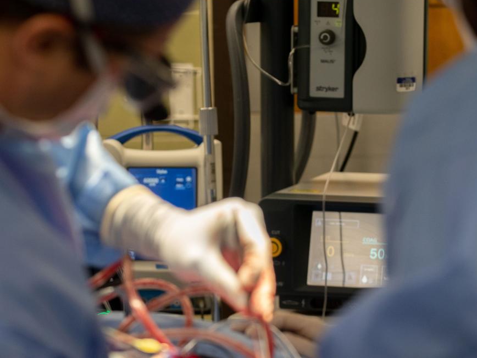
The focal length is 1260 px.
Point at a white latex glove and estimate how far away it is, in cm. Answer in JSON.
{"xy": [200, 244], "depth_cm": 144.4}
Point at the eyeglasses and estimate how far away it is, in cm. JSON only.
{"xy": [147, 79], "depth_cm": 122.4}
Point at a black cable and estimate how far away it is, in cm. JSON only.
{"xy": [238, 98], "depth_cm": 200.8}
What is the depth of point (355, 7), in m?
1.951
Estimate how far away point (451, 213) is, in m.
1.077
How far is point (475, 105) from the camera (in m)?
1.099
